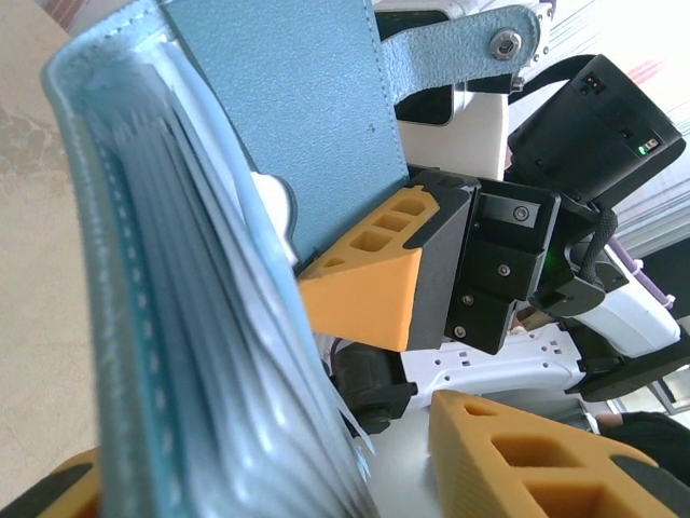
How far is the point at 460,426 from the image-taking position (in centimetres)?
7.3

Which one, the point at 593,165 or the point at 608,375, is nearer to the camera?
the point at 593,165

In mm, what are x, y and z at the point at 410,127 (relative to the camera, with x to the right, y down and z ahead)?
(28, -52, 170)

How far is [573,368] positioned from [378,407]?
8.21 inches

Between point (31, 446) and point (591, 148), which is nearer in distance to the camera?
point (591, 148)

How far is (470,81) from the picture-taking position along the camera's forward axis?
0.490 feet

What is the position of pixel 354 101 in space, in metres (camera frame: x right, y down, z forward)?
(0.004, -0.044, 0.120)

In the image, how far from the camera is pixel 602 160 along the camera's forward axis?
7.83 inches

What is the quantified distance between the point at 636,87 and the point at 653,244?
0.625 metres

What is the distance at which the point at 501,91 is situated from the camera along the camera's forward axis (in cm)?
15.1

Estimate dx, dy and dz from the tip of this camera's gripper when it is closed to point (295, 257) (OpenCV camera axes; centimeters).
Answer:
(-1.4, -3.4, 2.9)

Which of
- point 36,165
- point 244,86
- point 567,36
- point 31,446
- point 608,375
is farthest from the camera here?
point 567,36

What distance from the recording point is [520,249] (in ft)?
0.529

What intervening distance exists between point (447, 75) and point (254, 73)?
0.245 feet

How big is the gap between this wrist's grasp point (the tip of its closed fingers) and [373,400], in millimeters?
333

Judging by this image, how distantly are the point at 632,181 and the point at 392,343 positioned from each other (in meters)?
0.188

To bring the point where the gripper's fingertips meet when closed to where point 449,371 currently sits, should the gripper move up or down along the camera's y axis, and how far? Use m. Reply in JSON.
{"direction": "down", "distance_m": 0.083}

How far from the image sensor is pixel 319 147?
11.7cm

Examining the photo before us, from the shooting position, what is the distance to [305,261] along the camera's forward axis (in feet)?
0.412

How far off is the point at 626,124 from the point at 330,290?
0.540 feet

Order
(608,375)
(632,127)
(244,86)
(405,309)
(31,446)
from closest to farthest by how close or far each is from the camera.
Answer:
1. (244,86)
2. (405,309)
3. (632,127)
4. (31,446)
5. (608,375)

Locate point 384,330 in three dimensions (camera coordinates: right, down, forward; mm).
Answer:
(13, 23, 128)

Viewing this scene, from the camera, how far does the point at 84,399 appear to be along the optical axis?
317 millimetres

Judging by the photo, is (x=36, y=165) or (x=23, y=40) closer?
(x=36, y=165)

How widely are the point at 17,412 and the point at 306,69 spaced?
312 mm

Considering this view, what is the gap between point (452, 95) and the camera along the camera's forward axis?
0.499 feet

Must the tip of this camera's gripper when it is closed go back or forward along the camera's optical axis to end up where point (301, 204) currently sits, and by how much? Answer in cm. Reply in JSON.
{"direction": "forward", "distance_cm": 2.6}
